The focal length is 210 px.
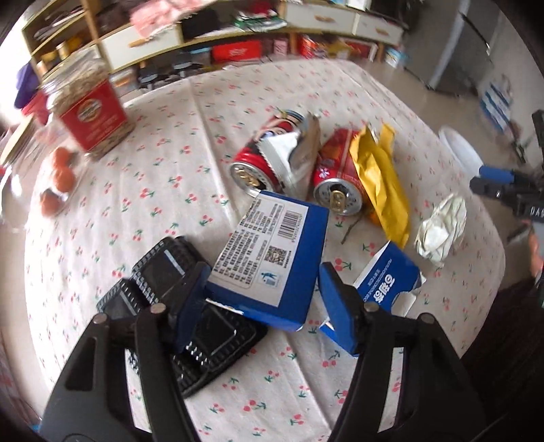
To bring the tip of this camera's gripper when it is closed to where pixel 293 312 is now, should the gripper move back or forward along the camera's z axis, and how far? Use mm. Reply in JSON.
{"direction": "back", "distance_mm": 35}

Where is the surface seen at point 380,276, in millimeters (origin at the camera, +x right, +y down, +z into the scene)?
(102, 55, 155)

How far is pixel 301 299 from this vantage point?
100mm

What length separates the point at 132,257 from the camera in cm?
17.4

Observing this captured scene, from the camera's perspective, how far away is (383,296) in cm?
14.7

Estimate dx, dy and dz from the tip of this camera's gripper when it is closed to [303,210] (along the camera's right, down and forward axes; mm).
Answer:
(28, -37, 10)

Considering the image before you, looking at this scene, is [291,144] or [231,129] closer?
[291,144]

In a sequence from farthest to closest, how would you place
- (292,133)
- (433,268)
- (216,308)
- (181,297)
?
(433,268), (292,133), (216,308), (181,297)

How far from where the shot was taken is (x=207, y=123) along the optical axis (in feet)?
0.819

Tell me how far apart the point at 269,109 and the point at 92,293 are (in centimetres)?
31.8

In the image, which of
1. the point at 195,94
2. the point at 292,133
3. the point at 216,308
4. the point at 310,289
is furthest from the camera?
the point at 195,94

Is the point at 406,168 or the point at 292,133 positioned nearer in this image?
the point at 292,133

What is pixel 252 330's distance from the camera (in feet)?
0.414

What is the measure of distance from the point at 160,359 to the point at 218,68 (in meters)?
1.197

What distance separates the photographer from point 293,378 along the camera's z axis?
0.435 ft

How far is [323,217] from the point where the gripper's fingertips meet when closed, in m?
0.052

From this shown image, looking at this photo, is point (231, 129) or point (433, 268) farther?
point (231, 129)

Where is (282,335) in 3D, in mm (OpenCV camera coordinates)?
(16, 99, 150)

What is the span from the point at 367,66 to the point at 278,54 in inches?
24.79

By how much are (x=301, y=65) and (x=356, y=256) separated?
1.212 ft

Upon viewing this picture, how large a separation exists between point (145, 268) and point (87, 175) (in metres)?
0.203

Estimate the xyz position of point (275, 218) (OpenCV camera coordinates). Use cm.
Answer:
(0.8, 0.3, 13.4)

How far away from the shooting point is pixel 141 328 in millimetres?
57

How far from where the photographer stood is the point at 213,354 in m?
0.115

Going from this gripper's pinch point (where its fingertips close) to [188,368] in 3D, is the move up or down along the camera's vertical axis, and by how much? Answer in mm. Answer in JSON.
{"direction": "down", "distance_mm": 72}

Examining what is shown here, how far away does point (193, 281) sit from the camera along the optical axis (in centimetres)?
8.9

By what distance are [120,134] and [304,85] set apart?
0.988ft
